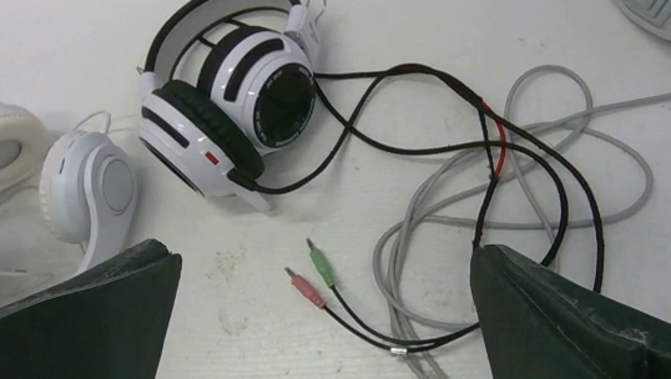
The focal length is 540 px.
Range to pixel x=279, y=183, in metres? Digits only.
0.44
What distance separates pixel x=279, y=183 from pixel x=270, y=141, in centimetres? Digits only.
5
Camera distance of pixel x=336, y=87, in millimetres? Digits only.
467
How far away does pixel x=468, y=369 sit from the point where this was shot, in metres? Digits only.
0.36
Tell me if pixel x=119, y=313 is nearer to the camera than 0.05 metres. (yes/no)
No
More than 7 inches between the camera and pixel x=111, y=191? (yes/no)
Yes
